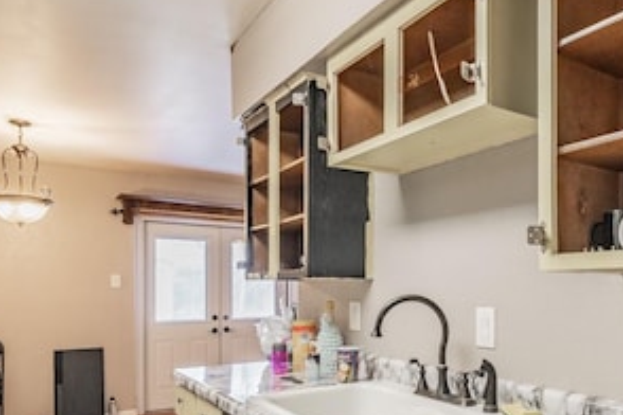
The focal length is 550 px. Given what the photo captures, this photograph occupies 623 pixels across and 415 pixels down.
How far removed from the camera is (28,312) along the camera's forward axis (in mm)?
5028

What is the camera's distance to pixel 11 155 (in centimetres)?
503

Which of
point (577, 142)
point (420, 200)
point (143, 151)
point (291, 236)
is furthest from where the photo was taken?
point (143, 151)

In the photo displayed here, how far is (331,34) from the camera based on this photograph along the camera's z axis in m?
1.91

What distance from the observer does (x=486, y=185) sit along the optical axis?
5.30ft

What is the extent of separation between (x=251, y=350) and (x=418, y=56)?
4.82 metres

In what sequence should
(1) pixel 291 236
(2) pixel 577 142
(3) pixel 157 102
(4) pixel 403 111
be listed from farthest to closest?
1. (3) pixel 157 102
2. (1) pixel 291 236
3. (4) pixel 403 111
4. (2) pixel 577 142

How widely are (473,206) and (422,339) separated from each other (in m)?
0.49

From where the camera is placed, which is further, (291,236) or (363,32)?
(291,236)

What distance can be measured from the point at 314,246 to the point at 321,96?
21.7 inches

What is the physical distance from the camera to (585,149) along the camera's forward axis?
1.05 meters

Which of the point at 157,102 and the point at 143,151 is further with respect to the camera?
the point at 143,151

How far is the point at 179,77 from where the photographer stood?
3242 millimetres

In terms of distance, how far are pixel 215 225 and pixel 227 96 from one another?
250cm

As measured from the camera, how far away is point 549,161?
108 centimetres

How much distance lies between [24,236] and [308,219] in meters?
3.88

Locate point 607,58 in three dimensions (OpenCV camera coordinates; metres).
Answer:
(0.61, -0.30, 1.11)

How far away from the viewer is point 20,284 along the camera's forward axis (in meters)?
5.04

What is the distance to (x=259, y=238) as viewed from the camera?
267 centimetres

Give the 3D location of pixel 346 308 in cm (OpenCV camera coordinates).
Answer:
(16, 43, 228)

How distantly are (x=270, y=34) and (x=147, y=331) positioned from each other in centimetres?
382

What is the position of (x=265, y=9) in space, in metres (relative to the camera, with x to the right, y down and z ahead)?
(-0.16, -0.79, 2.46)

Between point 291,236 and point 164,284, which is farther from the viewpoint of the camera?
point 164,284
